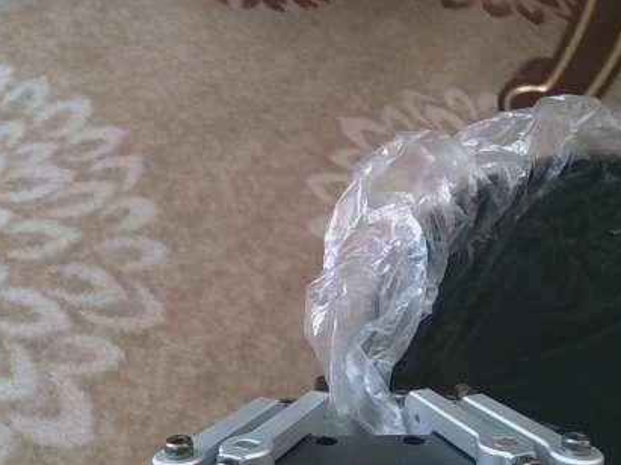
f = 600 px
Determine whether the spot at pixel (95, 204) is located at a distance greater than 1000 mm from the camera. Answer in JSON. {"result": false}
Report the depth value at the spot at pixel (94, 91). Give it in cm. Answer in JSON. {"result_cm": 58.4}
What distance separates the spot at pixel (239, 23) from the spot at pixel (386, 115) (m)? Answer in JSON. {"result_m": 0.205}
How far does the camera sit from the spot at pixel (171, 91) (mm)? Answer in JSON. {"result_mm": 605}
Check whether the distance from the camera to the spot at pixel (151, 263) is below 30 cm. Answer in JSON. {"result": false}
